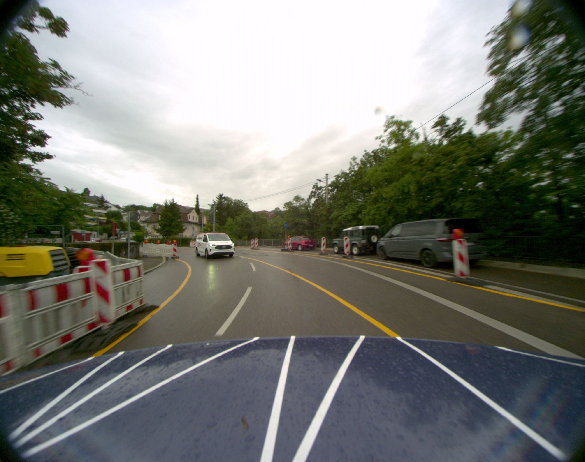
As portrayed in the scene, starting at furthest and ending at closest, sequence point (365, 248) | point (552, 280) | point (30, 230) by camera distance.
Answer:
point (365, 248) → point (30, 230) → point (552, 280)

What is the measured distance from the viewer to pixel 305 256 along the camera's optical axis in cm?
1615

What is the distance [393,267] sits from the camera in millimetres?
9630

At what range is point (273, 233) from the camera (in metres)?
58.6

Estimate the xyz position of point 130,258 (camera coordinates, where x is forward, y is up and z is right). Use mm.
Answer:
(12975, -1615, -10298)

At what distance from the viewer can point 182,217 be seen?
180 feet

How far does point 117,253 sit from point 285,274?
392 inches

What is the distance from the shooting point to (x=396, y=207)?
1454 centimetres

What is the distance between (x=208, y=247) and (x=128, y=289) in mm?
11197

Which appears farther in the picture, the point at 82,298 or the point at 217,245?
the point at 217,245

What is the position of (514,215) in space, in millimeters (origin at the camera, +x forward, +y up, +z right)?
(10756, 936, 11590)

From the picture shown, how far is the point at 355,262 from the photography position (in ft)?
38.2

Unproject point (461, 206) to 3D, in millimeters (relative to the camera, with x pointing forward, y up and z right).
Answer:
(9885, 1290, 8068)

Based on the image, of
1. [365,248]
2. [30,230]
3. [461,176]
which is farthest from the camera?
[365,248]

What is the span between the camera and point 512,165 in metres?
7.10

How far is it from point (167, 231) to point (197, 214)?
15037mm

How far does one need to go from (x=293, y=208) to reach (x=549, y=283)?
84.0 ft

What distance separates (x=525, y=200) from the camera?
34.0ft

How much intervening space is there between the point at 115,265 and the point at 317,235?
82.8ft

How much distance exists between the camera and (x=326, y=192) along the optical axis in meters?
28.4

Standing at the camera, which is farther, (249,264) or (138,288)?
(249,264)

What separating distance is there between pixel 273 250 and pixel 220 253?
8.15 meters

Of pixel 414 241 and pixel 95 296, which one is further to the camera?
pixel 414 241
